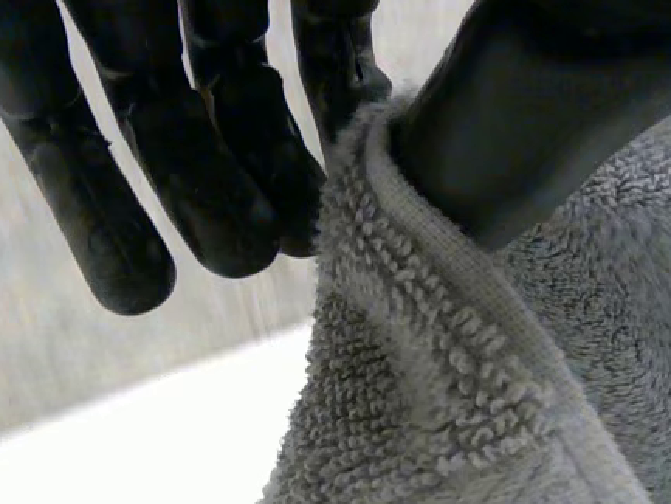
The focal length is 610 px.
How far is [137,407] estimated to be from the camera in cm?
59.7

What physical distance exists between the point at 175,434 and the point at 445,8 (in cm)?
63.2

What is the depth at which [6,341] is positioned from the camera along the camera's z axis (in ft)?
1.904

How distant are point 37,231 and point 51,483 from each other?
0.245m

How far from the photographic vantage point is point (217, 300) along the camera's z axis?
0.691m

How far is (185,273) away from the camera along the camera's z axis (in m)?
0.669

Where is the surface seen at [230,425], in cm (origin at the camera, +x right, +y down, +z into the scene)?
(-9.4, 15.6, 53.2)

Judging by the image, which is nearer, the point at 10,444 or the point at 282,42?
the point at 10,444

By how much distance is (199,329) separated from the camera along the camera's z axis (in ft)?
2.236

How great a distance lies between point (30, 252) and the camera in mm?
588

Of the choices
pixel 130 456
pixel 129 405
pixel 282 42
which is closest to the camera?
pixel 130 456

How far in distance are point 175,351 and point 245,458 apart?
0.744 ft

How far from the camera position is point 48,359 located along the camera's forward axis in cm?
60.1

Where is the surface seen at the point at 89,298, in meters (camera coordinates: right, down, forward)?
(-0.256, 0.048, 0.619)

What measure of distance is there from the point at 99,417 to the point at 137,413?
39mm

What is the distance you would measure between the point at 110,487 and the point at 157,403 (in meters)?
0.137

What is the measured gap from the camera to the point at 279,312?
0.733m

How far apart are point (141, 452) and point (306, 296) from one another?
298 mm

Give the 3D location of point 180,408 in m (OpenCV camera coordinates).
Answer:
(-0.151, 0.153, 0.578)

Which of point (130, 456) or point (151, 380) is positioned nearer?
point (130, 456)

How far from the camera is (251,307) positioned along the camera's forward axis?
713 mm

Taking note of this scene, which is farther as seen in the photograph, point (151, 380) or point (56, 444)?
point (151, 380)

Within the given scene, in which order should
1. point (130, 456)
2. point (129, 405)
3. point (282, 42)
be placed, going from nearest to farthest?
point (130, 456) → point (129, 405) → point (282, 42)
